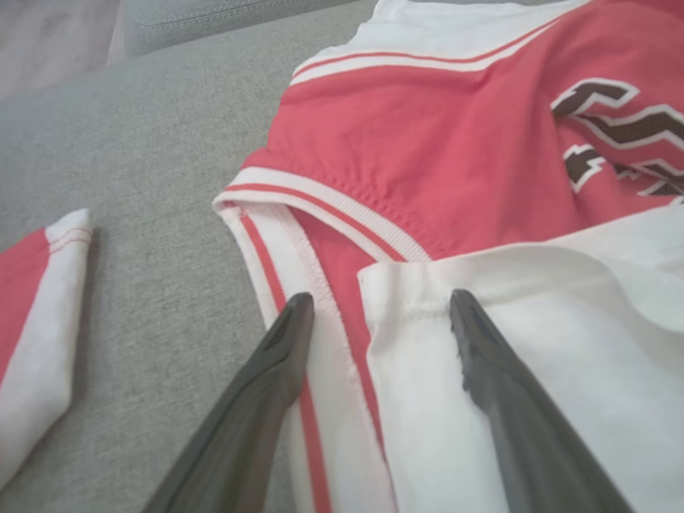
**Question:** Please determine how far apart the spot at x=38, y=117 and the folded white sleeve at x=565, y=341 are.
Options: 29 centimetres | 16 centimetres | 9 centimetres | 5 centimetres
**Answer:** 29 centimetres

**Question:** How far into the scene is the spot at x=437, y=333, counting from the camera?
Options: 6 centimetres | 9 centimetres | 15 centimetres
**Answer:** 9 centimetres

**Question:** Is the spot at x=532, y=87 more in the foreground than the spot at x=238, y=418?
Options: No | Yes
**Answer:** No

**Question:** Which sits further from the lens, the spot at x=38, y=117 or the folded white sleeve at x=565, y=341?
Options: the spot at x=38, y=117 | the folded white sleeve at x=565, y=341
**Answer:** the spot at x=38, y=117

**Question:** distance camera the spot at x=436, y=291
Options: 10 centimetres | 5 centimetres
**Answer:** 10 centimetres

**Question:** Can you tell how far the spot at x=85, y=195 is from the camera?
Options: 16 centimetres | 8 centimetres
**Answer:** 16 centimetres

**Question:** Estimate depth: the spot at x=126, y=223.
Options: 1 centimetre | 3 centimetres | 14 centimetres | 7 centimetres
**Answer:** 14 centimetres

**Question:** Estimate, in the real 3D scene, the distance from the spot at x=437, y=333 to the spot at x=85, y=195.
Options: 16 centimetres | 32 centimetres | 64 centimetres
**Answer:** 16 centimetres

